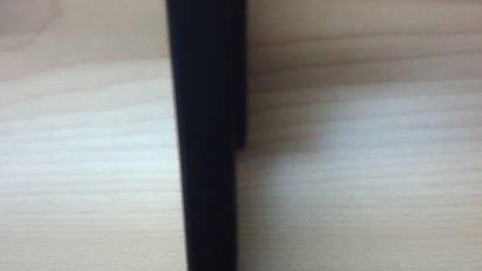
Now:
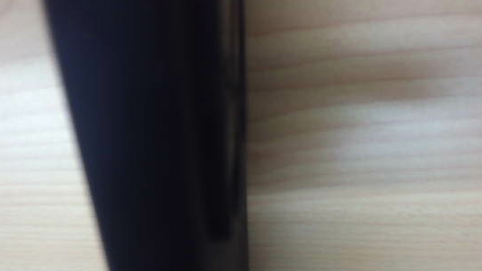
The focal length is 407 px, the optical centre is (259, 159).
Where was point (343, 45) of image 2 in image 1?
[300, 58]
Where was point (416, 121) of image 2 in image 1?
[359, 118]
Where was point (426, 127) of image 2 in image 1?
[367, 123]
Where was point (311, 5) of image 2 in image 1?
[275, 28]
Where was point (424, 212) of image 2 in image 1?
[371, 195]
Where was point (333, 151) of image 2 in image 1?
[296, 143]
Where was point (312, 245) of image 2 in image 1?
[282, 227]
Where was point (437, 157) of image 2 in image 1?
[377, 147]
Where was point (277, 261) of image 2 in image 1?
[253, 242]
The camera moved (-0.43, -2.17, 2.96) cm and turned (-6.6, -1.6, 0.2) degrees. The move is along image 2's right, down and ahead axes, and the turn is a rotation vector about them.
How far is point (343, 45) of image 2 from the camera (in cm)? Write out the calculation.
In image 1: (300, 58)
Lens distortion: small
Without the rotation = (300, 58) rotated by (6.6, 1.6, -0.2) degrees = (313, 6)
Parallax in y = 6 - 45 = -39 px
Pixels from centre = 6 - 159 = -153 px
Depth = (focal length * move down - pixels from centre * move ahead) / parallax = (407 * (-2.17) - (-153) * 2.96) / (-39) = (-883.19 - (-452.88)) / (-39) = -430.31 / (-39) = 11.0 cm
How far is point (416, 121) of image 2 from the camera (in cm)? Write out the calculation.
In image 1: (359, 118)
Lens distortion: small
Without the rotation = (359, 118) rotated by (6.6, 1.6, -0.2) degrees = (373, 69)
Parallax in y = 69 - 121 = -52 px
Pixels from centre = 69 - 159 = -90 px
Depth = (focal length * move down - pixels from centre * move ahead) / parallax = (407 * (-2.17) - (-90) * 2.96) / (-52) = (-883.19 - (-266.4)) / (-52) = -616.79 / (-52) = 11.9 cm
